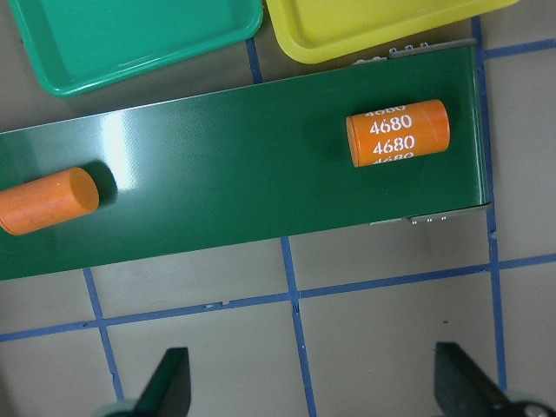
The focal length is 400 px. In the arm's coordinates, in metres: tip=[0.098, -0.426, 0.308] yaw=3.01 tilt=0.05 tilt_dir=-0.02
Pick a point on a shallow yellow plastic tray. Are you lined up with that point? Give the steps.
Shallow yellow plastic tray: pixel (317, 30)
Going straight down, the gripper lands at: (304, 226)
Offset right in the image: about 0.019 m
Offset up in the image: about 0.213 m
Image right, in the arm's axes = (cos(yaw), sin(yaw)) = (cos(3.01), sin(3.01)) = (-0.991, 0.131)
Image up, in the arm's axes = (-sin(yaw), cos(yaw)) = (-0.131, -0.991)
Move = offset right * image right + offset up * image up = 0.019 * (-0.991, 0.131) + 0.213 * (-0.131, -0.991) = (-0.047, -0.209) m
Target = tip + move = (0.098, -0.426) + (-0.047, -0.209) = (0.051, -0.635) m
Length of the move = sqrt((-0.047)^2 + (-0.209)^2) = 0.214 m
Lined up (within 0.02 m)? 0.214 >= 0.02, so no
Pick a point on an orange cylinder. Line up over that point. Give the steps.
Orange cylinder: pixel (55, 199)
Going straight down, the gripper lands at: (304, 226)
Offset right in the image: about -0.231 m
Offset up in the image: about 0.047 m
Image right, in the arm's axes = (cos(yaw), sin(yaw)) = (cos(3.01), sin(3.01)) = (-0.991, 0.131)
Image up, in the arm's axes = (-sin(yaw), cos(yaw)) = (-0.131, -0.991)
Move = offset right * image right + offset up * image up = -0.231 * (-0.991, 0.131) + 0.047 * (-0.131, -0.991) = (0.223, -0.077) m
Target = tip + move = (0.098, -0.426) + (0.223, -0.077) = (0.321, -0.503) m
Length of the move = sqrt(0.223^2 + (-0.077)^2) = 0.236 m
Lined up before the move (within 0.02 m)? 0.236 >= 0.02, so no
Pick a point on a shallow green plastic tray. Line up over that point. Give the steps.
Shallow green plastic tray: pixel (85, 45)
Going straight down, the gripper lands at: (304, 226)
Offset right in the image: about -0.234 m
Offset up in the image: about 0.209 m
Image right, in the arm's axes = (cos(yaw), sin(yaw)) = (cos(3.01), sin(3.01)) = (-0.991, 0.131)
Image up, in the arm's axes = (-sin(yaw), cos(yaw)) = (-0.131, -0.991)
Move = offset right * image right + offset up * image up = -0.234 * (-0.991, 0.131) + 0.209 * (-0.131, -0.991) = (0.205, -0.238) m
Target = tip + move = (0.098, -0.426) + (0.205, -0.238) = (0.303, -0.664) m
Length of the move = sqrt(0.205^2 + (-0.238)^2) = 0.314 m
Lined up before the move (within 0.02 m)? 0.314 >= 0.02, so no
